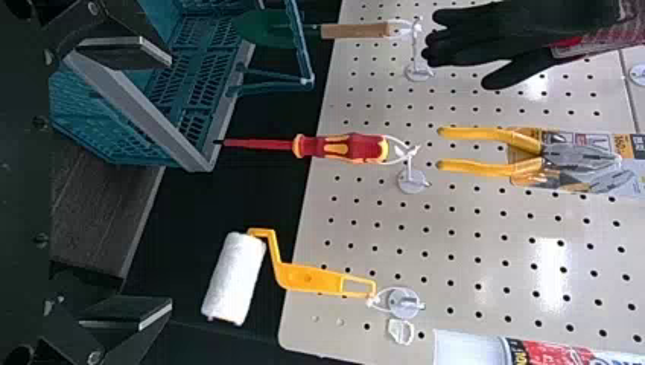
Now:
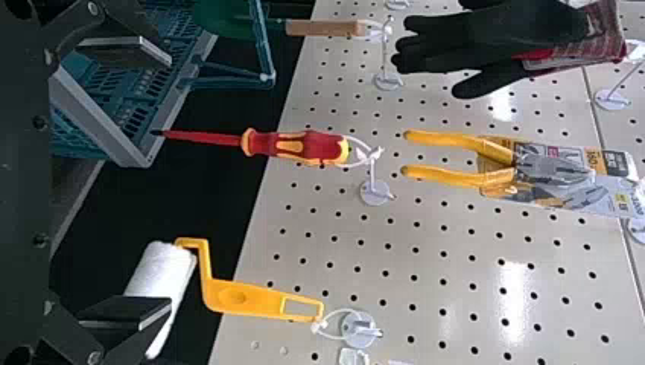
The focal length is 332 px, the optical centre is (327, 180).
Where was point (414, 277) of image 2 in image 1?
[451, 256]
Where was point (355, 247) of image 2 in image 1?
[396, 231]
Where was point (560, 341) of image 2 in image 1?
[588, 309]
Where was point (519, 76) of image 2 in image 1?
[549, 64]
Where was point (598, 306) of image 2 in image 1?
[626, 278]
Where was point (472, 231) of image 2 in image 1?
[504, 213]
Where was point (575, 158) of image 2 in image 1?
[603, 144]
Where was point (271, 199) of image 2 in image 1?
[317, 193]
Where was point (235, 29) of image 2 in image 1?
[274, 38]
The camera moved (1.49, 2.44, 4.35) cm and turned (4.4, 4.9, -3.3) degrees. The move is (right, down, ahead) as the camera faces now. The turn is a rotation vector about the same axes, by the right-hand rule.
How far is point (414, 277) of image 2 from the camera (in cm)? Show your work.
In image 1: (451, 256)
Lens distortion: small
Without the rotation = (451, 256) rotated by (-4.4, -4.9, 3.3) degrees = (417, 287)
Shift in y = 287 − 277 = 10 px
Pixels from centre = 287 − 180 = 107 px
Depth = (focal length × move down − pixels from centre × move ahead) / shift = (332 × 2.44 − 107 × 4.35) / 10 = (810.08 − 465.45) / 10 = 344.63 / 10 = 34.5 cm
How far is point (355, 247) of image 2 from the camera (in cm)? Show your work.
In image 1: (396, 231)
Lens distortion: small
Without the rotation = (396, 231) rotated by (-4.4, -4.9, 3.3) degrees = (364, 260)
Shift in y = 260 − 247 = 13 px
Pixels from centre = 260 − 180 = 80 px
Depth = (focal length × move down − pixels from centre × move ahead) / shift = (332 × 2.44 − 80 × 4.35) / 13 = (810.08 − 348) / 13 = 462.08 / 13 = 35.5 cm
